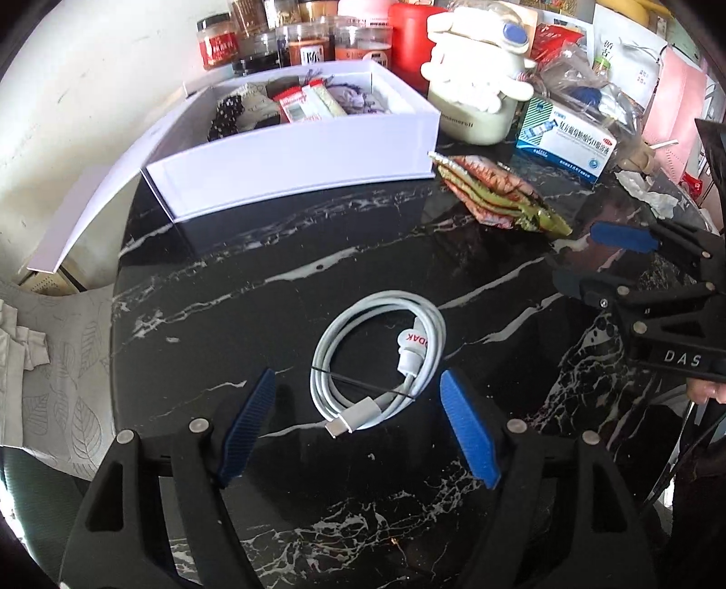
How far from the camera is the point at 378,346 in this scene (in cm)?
14.2

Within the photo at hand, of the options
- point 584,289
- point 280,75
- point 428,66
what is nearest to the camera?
point 584,289

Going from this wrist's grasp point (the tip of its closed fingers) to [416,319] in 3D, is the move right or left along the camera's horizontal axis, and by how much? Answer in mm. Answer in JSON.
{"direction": "right", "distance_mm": 30}

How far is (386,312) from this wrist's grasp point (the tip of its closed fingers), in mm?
35

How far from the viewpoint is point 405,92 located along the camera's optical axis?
8.26 inches

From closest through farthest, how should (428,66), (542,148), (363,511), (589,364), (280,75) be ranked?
(363,511) < (589,364) < (428,66) < (542,148) < (280,75)

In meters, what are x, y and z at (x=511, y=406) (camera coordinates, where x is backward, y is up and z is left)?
(-0.121, -0.060, -0.080)

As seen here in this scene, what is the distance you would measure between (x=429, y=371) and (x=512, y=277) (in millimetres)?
94

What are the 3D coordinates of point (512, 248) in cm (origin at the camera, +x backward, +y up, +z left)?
(-17.7, 3.1, -11.1)

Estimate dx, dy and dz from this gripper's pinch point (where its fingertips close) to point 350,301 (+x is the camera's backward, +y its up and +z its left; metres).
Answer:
(-0.026, 0.030, 0.005)

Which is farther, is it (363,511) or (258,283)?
(258,283)

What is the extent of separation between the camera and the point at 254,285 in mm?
162

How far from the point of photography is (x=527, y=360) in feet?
0.44

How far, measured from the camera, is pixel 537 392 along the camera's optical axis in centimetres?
12.4

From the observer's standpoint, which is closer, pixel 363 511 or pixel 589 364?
pixel 363 511

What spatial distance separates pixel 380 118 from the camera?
0.537ft

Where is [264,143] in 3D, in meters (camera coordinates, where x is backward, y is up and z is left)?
(-0.163, 0.101, 0.064)

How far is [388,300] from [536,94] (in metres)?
0.31

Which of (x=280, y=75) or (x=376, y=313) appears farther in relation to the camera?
(x=280, y=75)

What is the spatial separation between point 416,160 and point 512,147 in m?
0.17

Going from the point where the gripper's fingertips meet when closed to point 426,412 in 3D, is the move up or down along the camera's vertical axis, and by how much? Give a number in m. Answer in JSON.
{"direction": "down", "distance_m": 0.024}

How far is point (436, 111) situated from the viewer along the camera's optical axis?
6.63 inches

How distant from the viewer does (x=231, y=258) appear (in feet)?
0.57

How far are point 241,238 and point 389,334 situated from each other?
12.3 centimetres

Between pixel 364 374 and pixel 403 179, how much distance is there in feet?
0.52

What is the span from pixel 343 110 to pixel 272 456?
0.926 feet

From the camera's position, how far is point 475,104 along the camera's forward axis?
0.630ft
